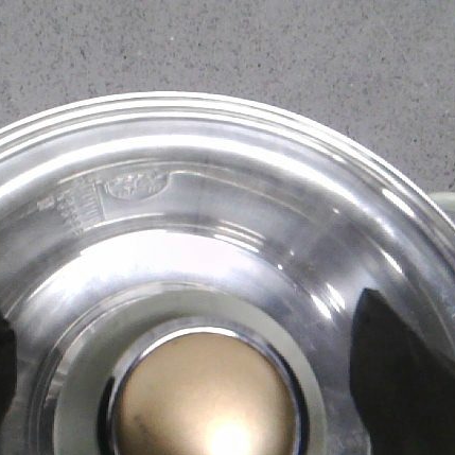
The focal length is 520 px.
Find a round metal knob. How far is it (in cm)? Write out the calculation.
Location: (206, 410)
Endpoints: (114, 420), (296, 420)
Size in pixels = 296 - 114 = 182 px
Physical size ~ 3.9 cm
Distance from the camera = focal length * physical size / size in pixels = 520 * 3.9 / 182 = 11.1 cm
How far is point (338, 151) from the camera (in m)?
0.185
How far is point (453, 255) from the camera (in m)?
0.170
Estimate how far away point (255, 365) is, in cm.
11.5
